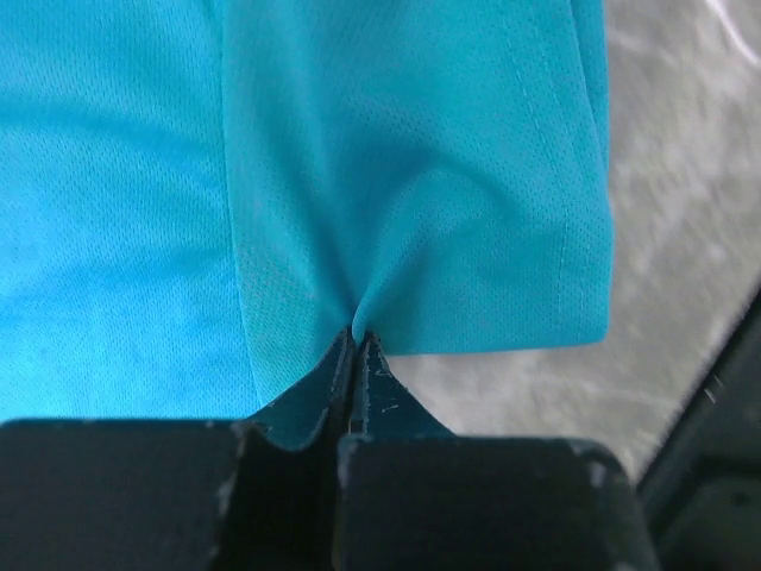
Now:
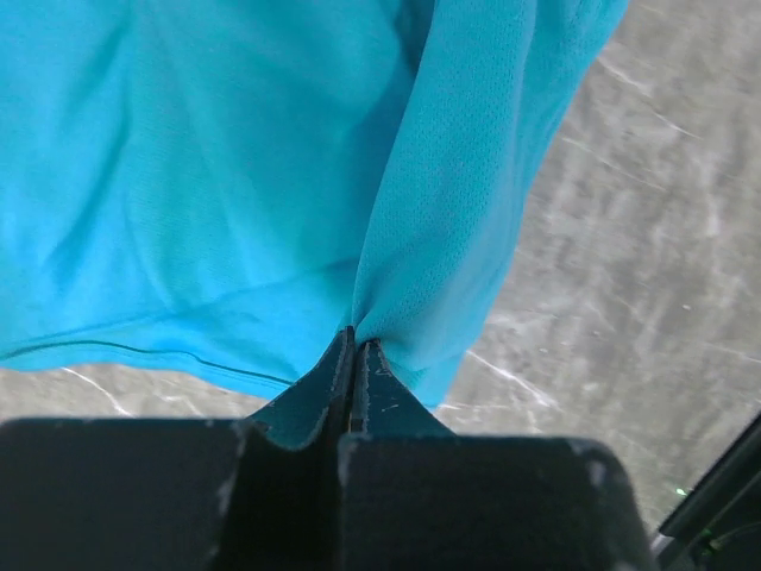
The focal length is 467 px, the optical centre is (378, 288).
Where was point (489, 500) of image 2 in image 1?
on the gripper
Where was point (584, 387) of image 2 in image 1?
hidden
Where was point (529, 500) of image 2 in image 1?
on the gripper
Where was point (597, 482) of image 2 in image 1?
on the gripper
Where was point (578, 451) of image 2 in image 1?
on the gripper
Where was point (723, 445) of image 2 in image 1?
hidden
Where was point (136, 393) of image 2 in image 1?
out of view
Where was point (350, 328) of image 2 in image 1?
on the gripper
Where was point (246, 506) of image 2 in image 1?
on the gripper
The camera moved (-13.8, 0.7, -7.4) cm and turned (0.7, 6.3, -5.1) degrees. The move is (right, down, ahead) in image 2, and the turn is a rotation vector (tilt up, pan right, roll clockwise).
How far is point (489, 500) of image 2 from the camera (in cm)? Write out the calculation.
Same point in image 1: it moves with the camera, so can't triangulate
Depth by eye ≈ 3.0 cm
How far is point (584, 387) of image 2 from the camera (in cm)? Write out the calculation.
Same point in image 1: hidden, so can't triangulate
Depth by eye ≈ 24.8 cm
